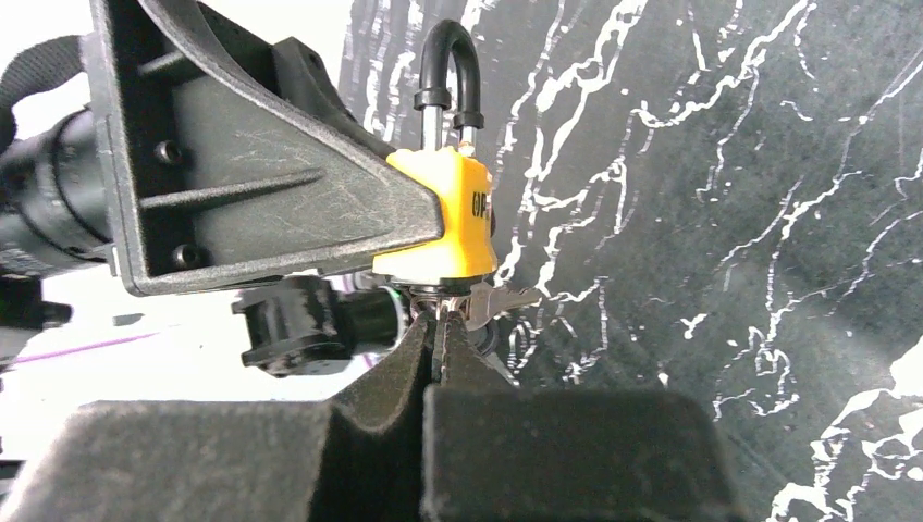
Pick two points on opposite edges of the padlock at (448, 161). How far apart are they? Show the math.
True size ~ 7.7 cm
Edge pixels: (431, 287), (466, 30)
Apparent size = sqrt((466 - 431)**2 + (287 - 30)**2) = 259 px
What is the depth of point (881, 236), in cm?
16.7
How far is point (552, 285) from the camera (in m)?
0.306
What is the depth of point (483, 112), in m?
0.346
